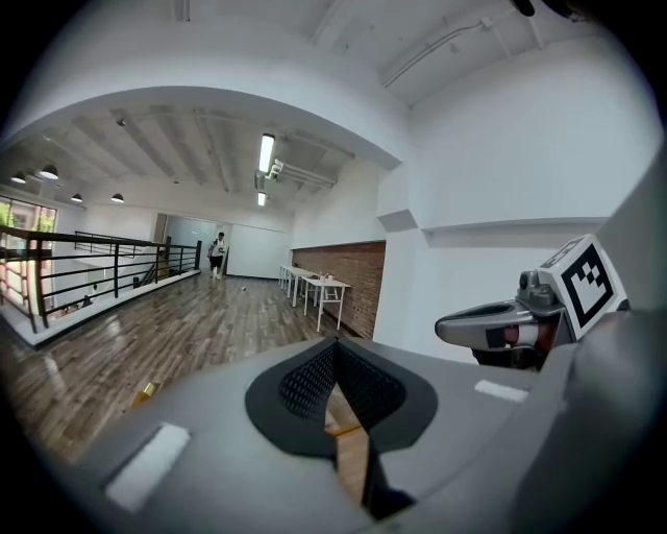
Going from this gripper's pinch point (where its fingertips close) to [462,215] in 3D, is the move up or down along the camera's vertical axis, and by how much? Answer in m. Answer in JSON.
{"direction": "up", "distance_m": 0.419}

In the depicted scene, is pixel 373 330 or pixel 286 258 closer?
pixel 373 330

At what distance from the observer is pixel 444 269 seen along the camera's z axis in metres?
1.22

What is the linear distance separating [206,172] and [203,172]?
0.422 feet

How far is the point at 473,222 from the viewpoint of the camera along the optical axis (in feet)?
2.98

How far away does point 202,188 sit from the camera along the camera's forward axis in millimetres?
4382

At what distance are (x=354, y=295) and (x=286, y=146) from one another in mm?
3001

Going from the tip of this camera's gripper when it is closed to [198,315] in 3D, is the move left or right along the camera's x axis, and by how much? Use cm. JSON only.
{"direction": "left", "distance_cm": 214.0}

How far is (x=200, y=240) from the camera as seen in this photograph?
15.643 ft

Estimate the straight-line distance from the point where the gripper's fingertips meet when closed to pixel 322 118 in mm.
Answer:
1379

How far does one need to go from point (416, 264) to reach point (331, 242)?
188.0 centimetres

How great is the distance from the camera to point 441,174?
1.13 m

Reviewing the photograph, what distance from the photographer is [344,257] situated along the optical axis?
9.008 ft

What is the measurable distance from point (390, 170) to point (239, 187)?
537.1cm

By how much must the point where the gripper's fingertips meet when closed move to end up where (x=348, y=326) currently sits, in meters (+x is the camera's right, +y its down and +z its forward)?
(0.192, 0.950, 2.252)

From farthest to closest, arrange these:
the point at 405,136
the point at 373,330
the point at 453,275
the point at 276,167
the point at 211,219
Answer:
the point at 211,219, the point at 276,167, the point at 373,330, the point at 405,136, the point at 453,275

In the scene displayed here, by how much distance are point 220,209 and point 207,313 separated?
4401 millimetres

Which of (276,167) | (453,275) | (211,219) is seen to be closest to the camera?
(453,275)

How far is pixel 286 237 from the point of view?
5850 millimetres

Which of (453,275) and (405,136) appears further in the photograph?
(405,136)

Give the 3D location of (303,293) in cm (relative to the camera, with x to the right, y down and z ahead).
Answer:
(-88.5, 83.8, 423.6)

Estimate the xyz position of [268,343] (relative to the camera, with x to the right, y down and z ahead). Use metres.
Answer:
(-0.819, 0.977, 1.700)

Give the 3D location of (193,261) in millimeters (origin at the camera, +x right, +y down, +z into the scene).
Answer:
(-5216, -72, 4594)

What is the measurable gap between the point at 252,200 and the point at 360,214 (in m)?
4.83

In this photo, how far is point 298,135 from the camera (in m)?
2.04

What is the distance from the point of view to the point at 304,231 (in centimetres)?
459.7

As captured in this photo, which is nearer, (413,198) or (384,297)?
(413,198)
